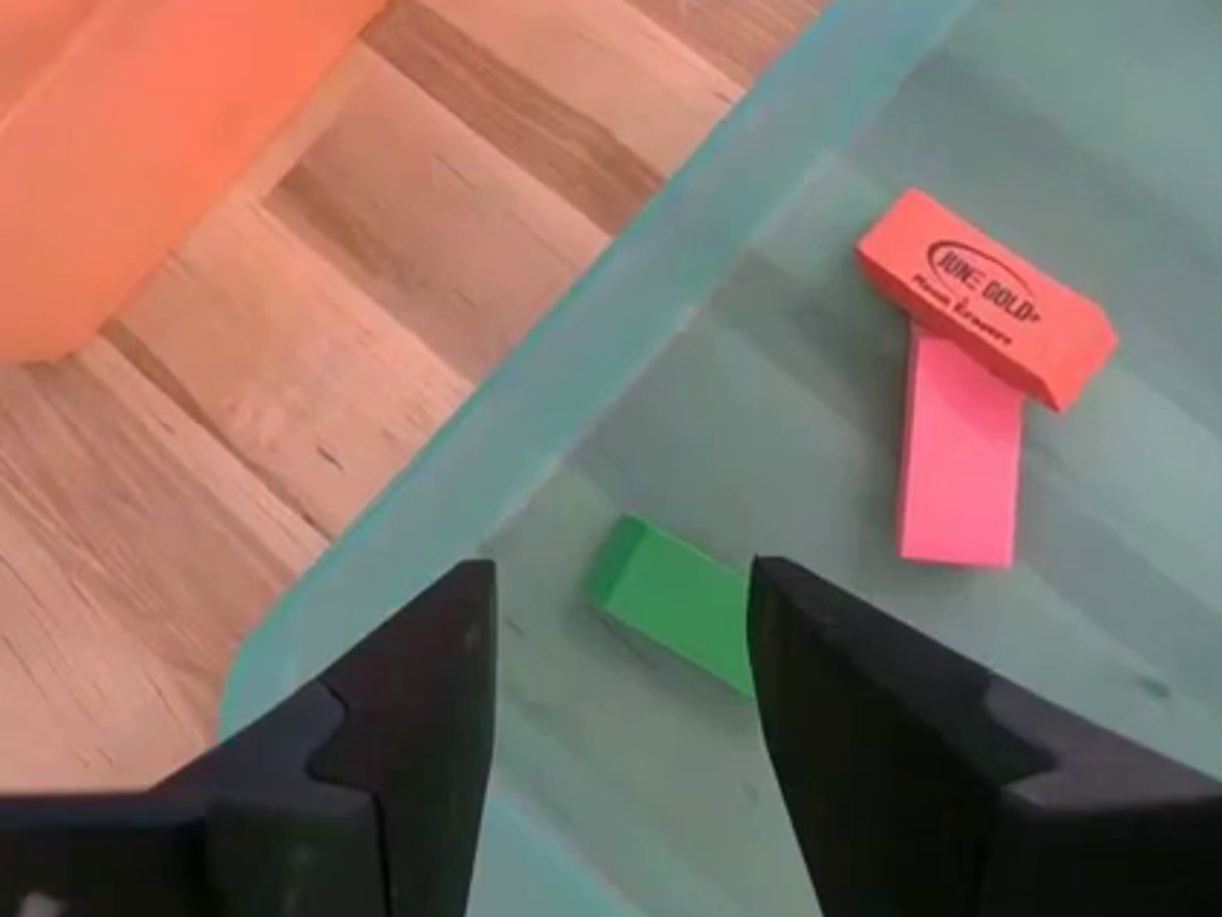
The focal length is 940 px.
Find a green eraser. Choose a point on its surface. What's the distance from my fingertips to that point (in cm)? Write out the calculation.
Where the fingertips would meet: at (634, 596), depth ~ 10.9 cm
Green eraser: at (658, 583), depth ~ 18.7 cm
Forward = object depth - fingertip depth = 18.7 - 10.9 = 7.8 cm
Right of the fingertips ~ 1.2 cm
Down from the fingertips ~ 1.1 cm
Distance = sqrt(forward**2 + right**2 + down**2) = sqrt(7.8**2 + 1.2**2 + 1.1**2) = 8.0 cm
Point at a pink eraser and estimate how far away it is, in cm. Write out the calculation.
Location: (961, 465)
Edges: (954, 564), (967, 354)
Apparent span = sqrt((967 - 954)**2 + (564 - 354)**2) = 210 px
Physical span ~ 4.2 cm
Distance from the camera = focal length * physical span / apparent span = 940 * 4.2 / 210 = 18.8 cm
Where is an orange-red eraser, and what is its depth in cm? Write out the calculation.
Location: (1036, 333)
Edges: (874, 229), (1095, 371)
Apparent span = sqrt((1095 - 874)**2 + (371 - 229)**2) = 263 px
Physical span ~ 5.0 cm
Distance from the camera = focal length * physical span / apparent span = 940 * 5.0 / 263 = 17.9 cm
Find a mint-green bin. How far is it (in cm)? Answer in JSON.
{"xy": [1151, 85], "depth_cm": 19.4}
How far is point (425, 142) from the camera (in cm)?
21.2
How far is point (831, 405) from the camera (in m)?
0.196
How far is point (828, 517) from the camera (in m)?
0.194
